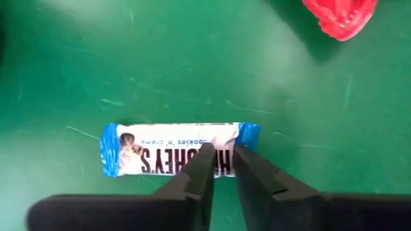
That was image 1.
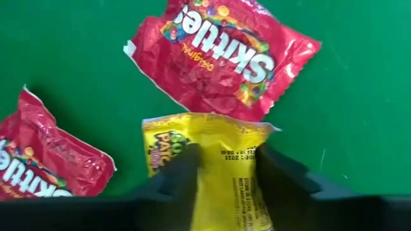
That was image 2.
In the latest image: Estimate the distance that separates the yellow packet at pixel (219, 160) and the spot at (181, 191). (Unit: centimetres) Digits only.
3.5
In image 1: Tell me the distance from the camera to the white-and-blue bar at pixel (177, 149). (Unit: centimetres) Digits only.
11.2
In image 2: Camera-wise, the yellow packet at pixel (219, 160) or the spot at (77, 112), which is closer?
yellow packet at pixel (219, 160)
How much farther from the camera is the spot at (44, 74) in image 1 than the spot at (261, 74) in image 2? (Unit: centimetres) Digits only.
4.2
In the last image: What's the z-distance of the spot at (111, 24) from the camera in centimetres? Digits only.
12.0
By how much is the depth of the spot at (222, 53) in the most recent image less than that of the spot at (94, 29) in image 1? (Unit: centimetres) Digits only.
3.4
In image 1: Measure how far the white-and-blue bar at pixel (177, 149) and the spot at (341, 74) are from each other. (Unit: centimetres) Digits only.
9.4
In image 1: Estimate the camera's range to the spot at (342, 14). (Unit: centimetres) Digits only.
9.5
